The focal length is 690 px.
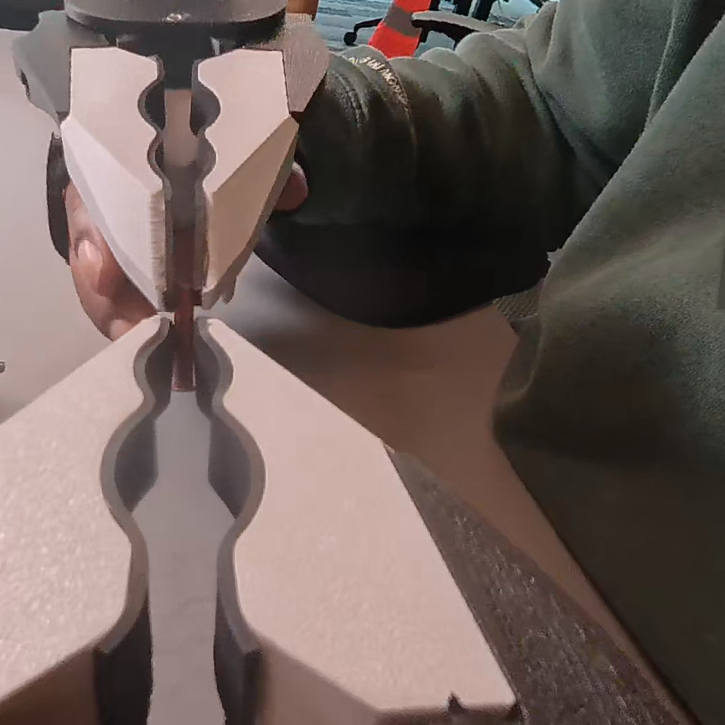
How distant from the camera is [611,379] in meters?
0.289

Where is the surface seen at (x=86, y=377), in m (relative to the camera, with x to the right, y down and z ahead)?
(-0.045, 0.003, 0.103)

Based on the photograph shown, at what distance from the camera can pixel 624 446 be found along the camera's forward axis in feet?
0.928

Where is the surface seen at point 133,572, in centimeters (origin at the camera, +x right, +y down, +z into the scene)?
(-2.6, 2.4, 7.3)

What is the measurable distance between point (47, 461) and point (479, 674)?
0.057m

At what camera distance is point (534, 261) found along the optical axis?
1.458ft

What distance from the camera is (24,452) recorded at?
0.086m

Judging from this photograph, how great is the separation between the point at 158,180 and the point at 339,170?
0.199 metres

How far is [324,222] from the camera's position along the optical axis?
0.382 meters

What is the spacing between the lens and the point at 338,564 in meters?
0.080

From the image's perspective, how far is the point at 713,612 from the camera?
0.801 ft

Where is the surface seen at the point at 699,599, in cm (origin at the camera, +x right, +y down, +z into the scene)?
(9.9, 7.6, 24.8)

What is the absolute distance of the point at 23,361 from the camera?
0.878 ft

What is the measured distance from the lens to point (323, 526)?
8.5 cm
